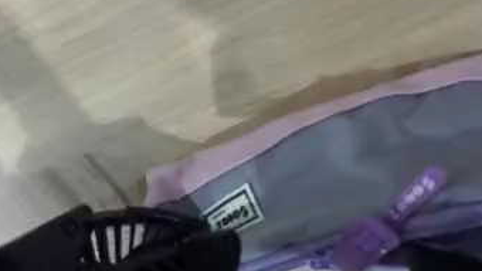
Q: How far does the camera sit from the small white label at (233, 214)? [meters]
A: 0.253 m from the camera.
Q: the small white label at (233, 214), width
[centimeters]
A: My estimate is 1.9 cm.
